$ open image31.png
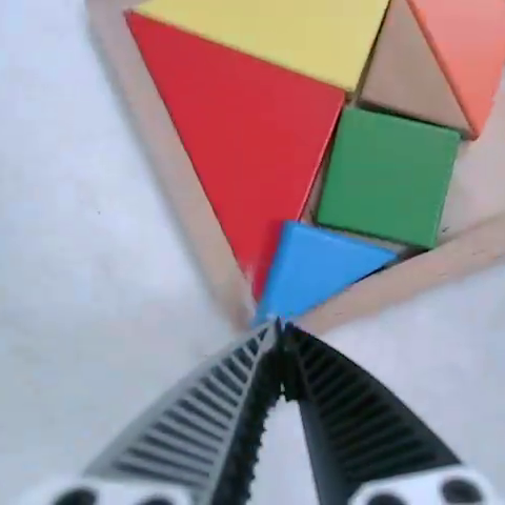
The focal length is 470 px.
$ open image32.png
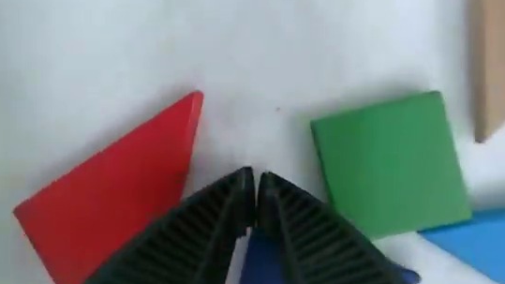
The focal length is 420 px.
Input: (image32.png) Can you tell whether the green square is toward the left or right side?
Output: right
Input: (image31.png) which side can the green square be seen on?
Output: right
